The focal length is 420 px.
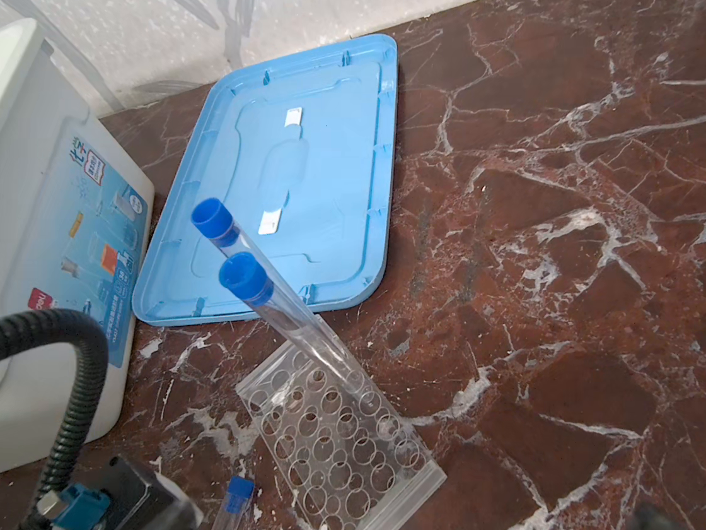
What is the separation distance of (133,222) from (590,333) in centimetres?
42.9

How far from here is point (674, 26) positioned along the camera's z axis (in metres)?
0.377

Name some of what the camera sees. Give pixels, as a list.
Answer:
- clear perforated rack [340, 453]

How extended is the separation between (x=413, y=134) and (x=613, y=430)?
0.304 meters

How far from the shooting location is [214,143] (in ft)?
1.720

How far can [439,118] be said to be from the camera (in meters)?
0.427

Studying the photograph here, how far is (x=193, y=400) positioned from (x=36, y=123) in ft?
0.782

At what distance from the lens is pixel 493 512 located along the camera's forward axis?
9.48 inches

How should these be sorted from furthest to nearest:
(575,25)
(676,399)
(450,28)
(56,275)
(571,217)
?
(450,28) > (575,25) > (56,275) > (571,217) > (676,399)

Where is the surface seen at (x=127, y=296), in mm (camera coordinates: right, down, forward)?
(-201, 28, 416)

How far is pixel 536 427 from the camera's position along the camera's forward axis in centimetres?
25.4

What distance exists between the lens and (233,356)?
37.0 cm

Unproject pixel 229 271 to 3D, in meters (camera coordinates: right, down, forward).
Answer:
(-0.049, 0.003, 0.182)

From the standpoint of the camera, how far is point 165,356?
1.301 ft

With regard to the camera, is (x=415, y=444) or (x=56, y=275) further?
(x=56, y=275)

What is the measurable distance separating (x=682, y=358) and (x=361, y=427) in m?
0.212

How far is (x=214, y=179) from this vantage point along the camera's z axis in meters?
0.492

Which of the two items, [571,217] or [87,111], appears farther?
[87,111]
